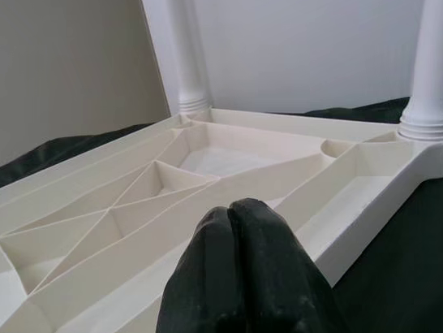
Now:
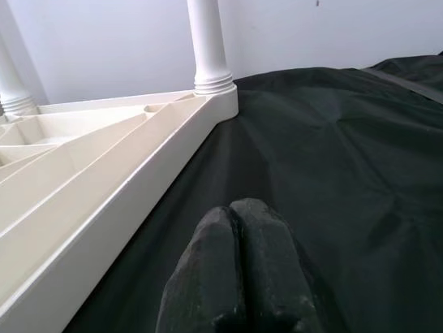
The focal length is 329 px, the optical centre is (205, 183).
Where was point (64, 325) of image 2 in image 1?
out of view
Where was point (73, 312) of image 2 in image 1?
out of view
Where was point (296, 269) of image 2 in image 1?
on the gripper
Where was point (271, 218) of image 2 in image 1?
on the gripper
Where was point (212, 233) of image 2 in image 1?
on the gripper
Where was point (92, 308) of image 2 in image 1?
out of view
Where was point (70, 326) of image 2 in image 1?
out of view
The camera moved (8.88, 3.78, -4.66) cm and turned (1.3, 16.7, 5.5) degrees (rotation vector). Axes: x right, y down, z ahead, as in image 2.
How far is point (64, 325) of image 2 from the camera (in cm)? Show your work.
In image 1: out of view, so can't triangulate
Estimated depth ≈ 17.0 cm
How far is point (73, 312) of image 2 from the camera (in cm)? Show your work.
In image 1: out of view, so can't triangulate
Estimated depth ≈ 17.2 cm
